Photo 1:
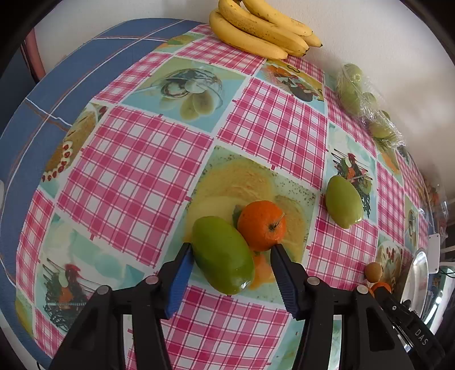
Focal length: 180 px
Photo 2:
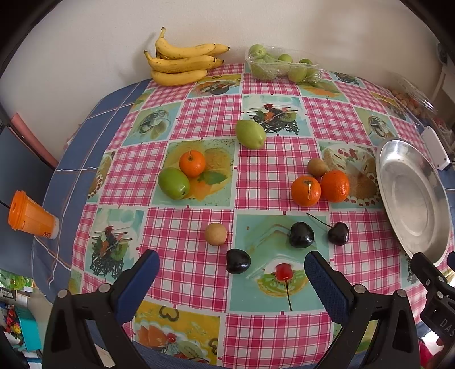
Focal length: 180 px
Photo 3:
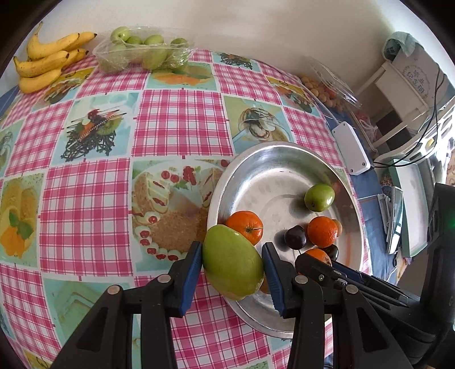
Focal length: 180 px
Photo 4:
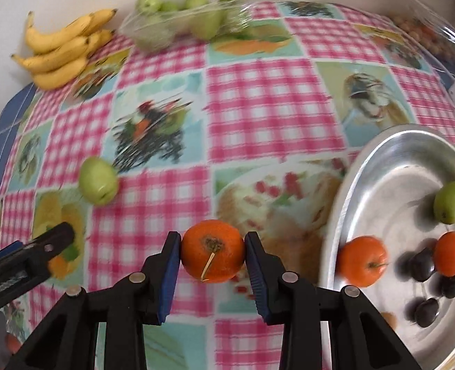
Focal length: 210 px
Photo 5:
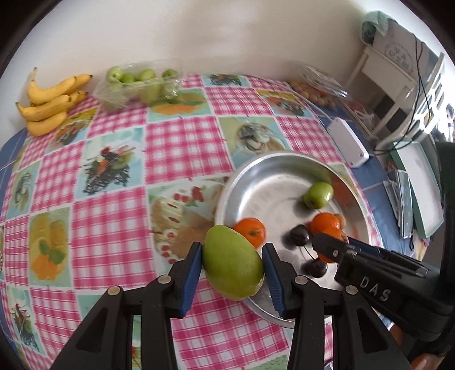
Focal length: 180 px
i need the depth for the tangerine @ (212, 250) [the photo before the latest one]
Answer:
Depth: 10.3 cm.
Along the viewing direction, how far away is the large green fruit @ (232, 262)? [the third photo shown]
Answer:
Looks like 10.0 cm.
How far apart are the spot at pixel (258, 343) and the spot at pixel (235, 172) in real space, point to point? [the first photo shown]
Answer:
About 15.6 cm apart.
